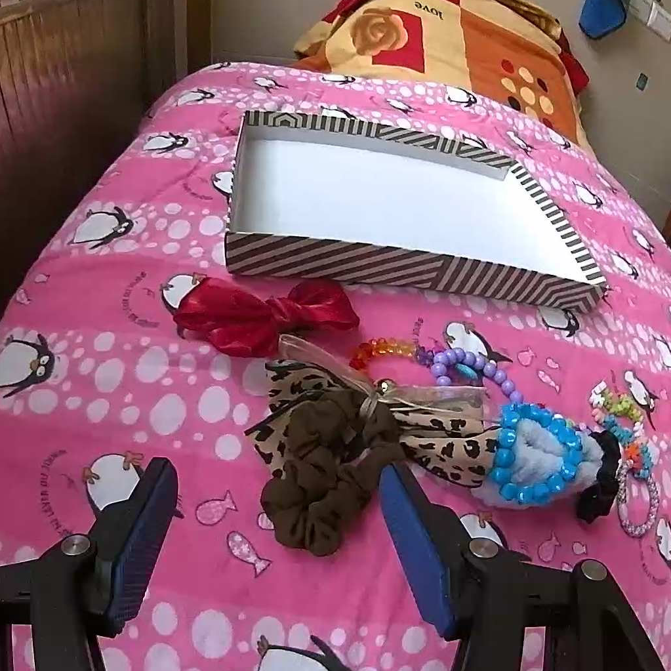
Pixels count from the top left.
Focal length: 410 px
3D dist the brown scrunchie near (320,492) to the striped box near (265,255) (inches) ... 6
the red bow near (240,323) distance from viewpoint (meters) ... 0.22
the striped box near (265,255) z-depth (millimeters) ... 253
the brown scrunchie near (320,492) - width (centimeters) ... 5
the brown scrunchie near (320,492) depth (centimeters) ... 18
